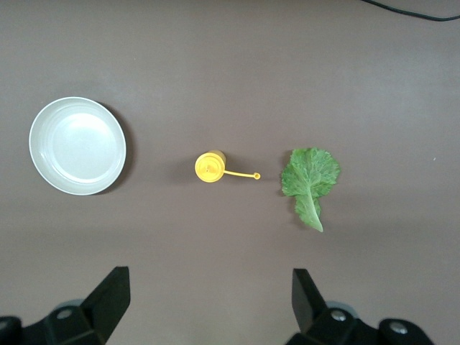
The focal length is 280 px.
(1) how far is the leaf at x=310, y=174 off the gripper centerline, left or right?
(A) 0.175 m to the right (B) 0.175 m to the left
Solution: A
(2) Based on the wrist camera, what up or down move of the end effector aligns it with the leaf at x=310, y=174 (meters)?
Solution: 0.012 m up
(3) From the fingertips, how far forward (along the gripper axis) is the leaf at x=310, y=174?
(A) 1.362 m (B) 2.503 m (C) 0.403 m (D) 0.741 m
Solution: C
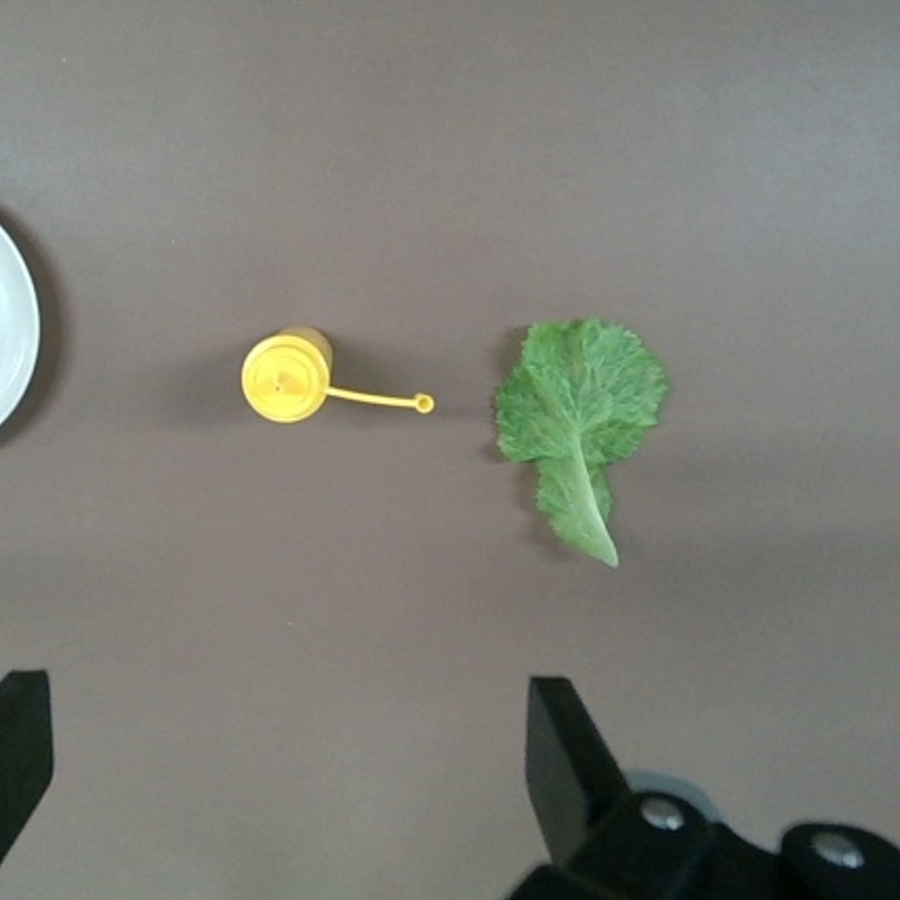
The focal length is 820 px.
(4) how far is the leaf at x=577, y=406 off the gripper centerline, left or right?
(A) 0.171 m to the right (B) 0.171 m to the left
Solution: A
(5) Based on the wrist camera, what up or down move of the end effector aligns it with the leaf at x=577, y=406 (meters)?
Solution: 0.008 m up
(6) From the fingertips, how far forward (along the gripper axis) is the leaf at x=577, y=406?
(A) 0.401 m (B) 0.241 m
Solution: A
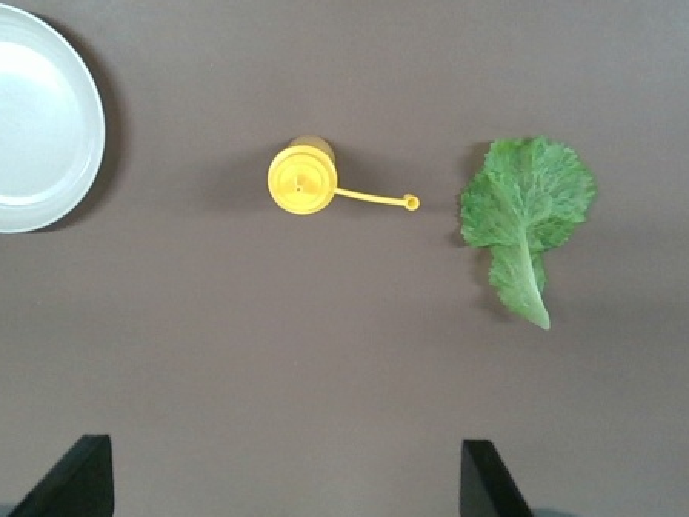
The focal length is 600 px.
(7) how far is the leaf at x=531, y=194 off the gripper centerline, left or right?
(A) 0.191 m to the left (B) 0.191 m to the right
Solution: B
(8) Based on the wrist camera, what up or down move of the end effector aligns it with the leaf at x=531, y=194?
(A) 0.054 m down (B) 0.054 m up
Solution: B
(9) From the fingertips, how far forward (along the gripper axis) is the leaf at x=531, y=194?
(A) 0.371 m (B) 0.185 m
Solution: A
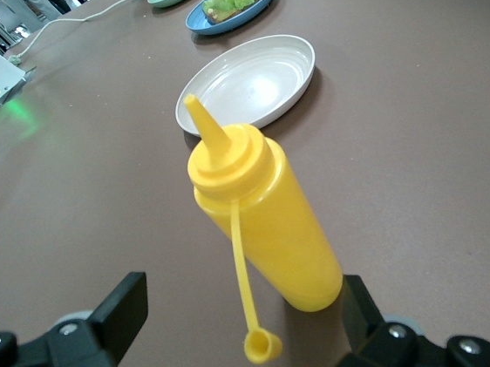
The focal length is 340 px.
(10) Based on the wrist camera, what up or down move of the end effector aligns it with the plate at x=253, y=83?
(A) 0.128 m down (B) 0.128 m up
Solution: B
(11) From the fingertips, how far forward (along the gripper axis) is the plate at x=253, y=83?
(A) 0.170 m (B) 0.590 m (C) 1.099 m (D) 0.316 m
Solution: D
